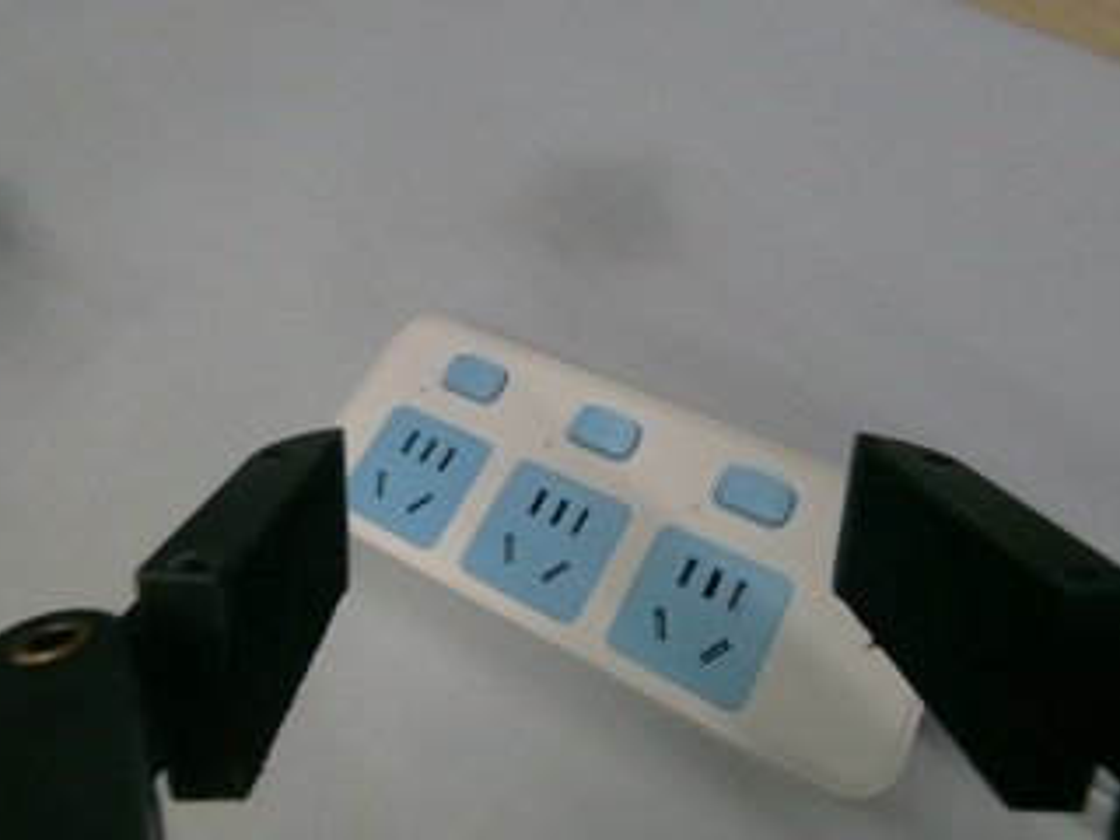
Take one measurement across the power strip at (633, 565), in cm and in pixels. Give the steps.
True span ≈ 6.8 cm
Endpoints: (586, 660), (705, 422)
Apparent span = √((705 - 586)² + (660 - 422)²) = 266 px
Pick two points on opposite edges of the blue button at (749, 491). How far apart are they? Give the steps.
True span ≈ 1.7 cm
Endpoints: (722, 478), (788, 511)
Apparent span = √((788 - 722)² + (511 - 478)²) = 74 px
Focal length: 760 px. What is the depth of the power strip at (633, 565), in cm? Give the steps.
Distance from the camera = focal length × true span / apparent span = 760 × 6.8 / 266 = 19.4 cm
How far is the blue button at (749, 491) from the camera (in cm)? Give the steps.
Distance from the camera = focal length × true span / apparent span = 760 × 1.7 / 74 = 17.5 cm
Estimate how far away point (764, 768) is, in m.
0.18
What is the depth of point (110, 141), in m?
0.36
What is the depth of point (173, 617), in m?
0.07
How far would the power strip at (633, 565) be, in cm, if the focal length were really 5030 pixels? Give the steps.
Distance from the camera = focal length × true span / apparent span = 5030 × 6.8 / 266 = 128.6 cm
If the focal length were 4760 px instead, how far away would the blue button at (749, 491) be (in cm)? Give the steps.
Distance from the camera = focal length × true span / apparent span = 4760 × 1.7 / 74 = 109.4 cm
